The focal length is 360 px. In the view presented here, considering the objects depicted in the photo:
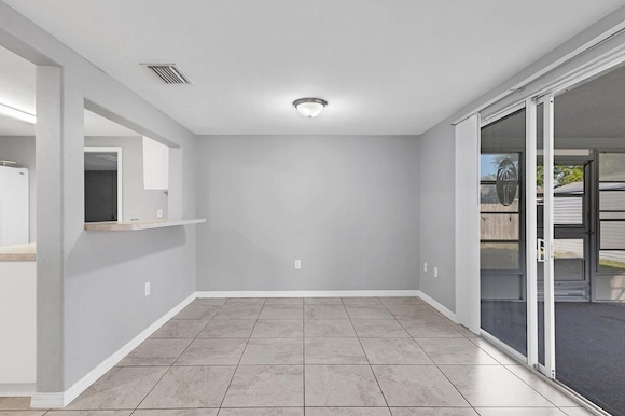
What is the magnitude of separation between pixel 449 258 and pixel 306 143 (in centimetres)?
242

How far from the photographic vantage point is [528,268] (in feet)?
9.26

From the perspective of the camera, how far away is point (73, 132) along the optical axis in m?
2.40

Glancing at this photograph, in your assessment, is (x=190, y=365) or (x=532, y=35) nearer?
(x=532, y=35)

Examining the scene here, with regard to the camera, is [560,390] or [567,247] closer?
[560,390]

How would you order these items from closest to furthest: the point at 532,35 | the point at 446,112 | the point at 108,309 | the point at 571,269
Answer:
the point at 532,35, the point at 108,309, the point at 446,112, the point at 571,269

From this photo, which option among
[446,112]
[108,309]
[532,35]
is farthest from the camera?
[446,112]

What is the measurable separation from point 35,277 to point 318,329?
2.53 metres

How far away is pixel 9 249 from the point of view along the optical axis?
99.1 inches

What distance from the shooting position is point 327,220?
5.11 metres

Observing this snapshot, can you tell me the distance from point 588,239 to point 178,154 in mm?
5528

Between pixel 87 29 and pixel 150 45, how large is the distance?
36 cm

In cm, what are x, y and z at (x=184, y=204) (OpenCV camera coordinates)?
(-165, -5, 455)

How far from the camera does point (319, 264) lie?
5.11 metres

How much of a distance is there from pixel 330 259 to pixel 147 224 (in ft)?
9.18

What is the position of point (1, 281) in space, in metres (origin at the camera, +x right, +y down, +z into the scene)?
(-2.09, 0.50, 2.32)

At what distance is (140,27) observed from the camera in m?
2.08

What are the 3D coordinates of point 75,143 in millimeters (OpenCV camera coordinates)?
(-1653, -447, 2434)

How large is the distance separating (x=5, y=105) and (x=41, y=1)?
8.70ft

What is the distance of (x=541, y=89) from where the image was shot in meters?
2.62

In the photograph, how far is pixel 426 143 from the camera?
4920 millimetres

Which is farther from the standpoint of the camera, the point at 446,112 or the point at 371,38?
the point at 446,112

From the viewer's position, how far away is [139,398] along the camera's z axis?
7.79 feet
